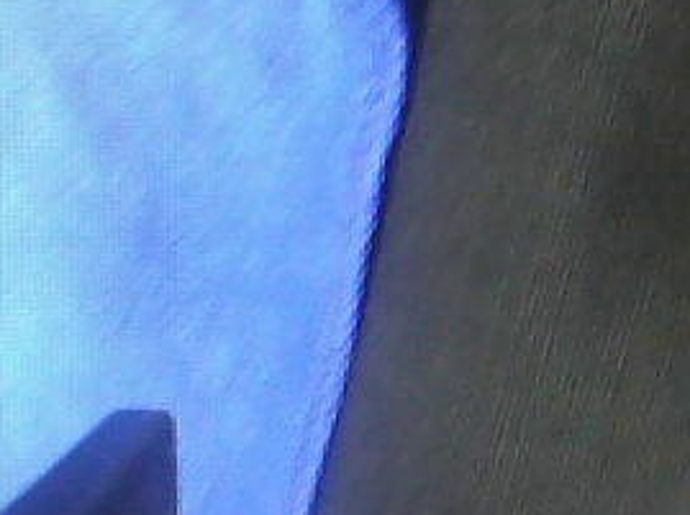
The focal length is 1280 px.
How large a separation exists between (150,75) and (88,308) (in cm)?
3.9

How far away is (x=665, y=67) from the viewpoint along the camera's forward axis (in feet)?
0.525

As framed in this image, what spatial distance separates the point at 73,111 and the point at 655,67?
88 mm

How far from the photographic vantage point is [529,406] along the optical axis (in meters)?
0.178

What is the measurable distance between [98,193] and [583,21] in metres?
0.079

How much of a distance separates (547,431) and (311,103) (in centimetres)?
5.6

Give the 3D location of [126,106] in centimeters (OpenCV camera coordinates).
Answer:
(-3.2, -2.2, 19.2)

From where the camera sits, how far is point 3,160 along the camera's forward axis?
0.667 feet

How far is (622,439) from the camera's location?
174 mm

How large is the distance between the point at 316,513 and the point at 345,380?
0.076 ft

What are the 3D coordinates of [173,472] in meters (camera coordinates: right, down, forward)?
(-0.016, 0.020, 0.123)

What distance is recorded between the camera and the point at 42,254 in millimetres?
205

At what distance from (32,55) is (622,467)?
0.345 feet

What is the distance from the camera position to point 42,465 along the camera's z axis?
21.8cm

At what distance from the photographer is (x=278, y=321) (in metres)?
0.191

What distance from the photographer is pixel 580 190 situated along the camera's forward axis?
0.168 metres

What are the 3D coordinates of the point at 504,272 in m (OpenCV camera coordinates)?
(0.022, 0.002, 0.175)

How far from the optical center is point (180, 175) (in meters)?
0.191
